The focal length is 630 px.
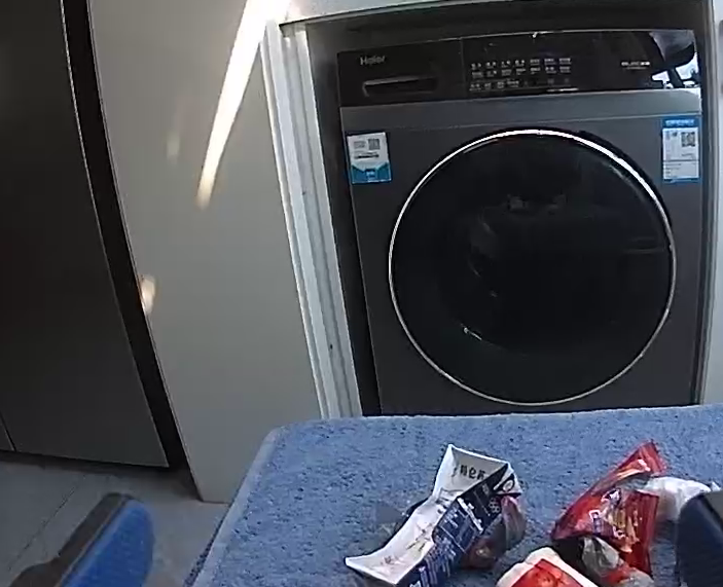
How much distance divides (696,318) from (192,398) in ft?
3.137

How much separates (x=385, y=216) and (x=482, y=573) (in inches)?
28.84

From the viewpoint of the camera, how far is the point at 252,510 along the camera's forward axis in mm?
498

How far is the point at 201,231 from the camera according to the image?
1061mm

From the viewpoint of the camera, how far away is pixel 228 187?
3.352 ft

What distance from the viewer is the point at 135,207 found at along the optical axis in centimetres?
107.3

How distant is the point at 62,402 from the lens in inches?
53.29

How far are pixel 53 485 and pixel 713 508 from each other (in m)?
1.630

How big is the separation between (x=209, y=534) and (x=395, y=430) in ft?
2.574

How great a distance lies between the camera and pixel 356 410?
1224 millimetres

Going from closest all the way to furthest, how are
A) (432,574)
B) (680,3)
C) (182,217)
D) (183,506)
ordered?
(432,574), (680,3), (182,217), (183,506)

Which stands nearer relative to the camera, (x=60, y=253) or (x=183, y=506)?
(x=60, y=253)

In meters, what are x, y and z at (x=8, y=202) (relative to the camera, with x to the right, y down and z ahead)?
(-0.754, -0.197, 1.187)

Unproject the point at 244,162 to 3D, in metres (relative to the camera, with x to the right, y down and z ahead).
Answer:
(-0.192, -0.212, 1.001)

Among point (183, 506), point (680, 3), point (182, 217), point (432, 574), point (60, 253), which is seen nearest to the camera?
point (432, 574)

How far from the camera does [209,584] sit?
0.419 meters

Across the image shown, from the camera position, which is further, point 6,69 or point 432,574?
point 6,69

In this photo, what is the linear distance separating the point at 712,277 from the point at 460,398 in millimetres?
513

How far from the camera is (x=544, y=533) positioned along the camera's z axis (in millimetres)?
421

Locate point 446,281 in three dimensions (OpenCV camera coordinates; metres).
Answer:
(0.143, -0.021, 1.059)

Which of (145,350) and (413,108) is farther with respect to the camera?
(145,350)

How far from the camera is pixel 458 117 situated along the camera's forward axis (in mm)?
963

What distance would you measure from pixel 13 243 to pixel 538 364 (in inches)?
43.38
